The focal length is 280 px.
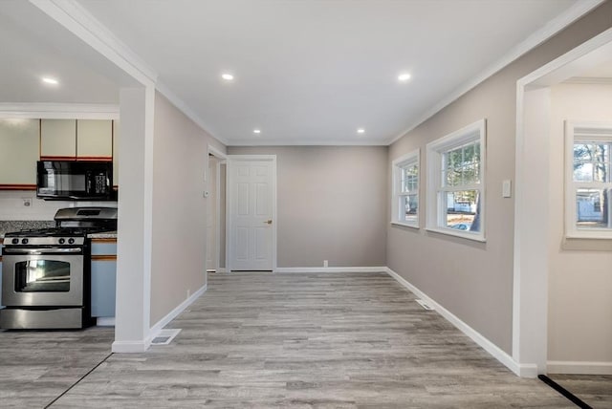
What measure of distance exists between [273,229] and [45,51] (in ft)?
13.0

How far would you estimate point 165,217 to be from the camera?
299 centimetres

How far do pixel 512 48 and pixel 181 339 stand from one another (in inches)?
150

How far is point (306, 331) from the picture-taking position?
9.56 ft

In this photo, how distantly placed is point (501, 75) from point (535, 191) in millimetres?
1042

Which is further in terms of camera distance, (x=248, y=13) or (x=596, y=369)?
(x=596, y=369)

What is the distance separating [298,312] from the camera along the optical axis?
3.41m

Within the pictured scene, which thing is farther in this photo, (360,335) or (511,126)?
(360,335)

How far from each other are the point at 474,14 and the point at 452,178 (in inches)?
79.6

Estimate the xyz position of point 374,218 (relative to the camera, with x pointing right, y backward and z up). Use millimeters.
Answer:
(1347, -5527, -273)

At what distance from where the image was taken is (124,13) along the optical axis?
1795mm

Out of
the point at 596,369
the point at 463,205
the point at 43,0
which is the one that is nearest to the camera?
the point at 43,0

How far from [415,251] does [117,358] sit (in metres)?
3.75

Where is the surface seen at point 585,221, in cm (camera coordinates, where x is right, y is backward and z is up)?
(234, -234, -14)

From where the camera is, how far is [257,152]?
549cm

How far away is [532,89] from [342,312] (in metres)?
2.83

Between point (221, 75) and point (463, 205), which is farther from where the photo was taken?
point (463, 205)

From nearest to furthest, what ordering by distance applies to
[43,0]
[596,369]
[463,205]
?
1. [43,0]
2. [596,369]
3. [463,205]

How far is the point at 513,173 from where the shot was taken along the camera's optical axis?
7.42 feet

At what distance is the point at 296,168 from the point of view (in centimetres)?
549

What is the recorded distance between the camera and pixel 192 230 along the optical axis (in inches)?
151

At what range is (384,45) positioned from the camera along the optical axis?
2.14m

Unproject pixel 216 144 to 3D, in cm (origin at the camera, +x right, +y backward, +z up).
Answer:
(-156, -490, 104)
